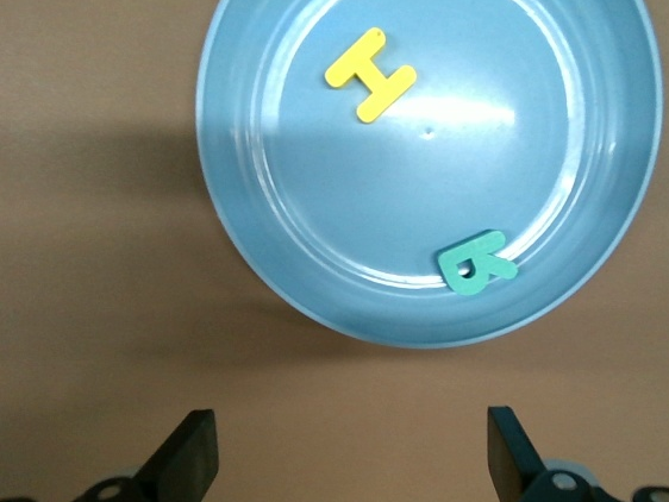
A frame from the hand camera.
alignment move for the blue plate seen at column 519, row 143? Round it. Answer in a sentence.
Answer: Jog 8 centimetres right and 10 centimetres up.
How far does the hand need to go straight ahead to be even with the blue plate seen at column 519, row 143? Round it. Tell me briefly.
Answer: 6 centimetres or so.
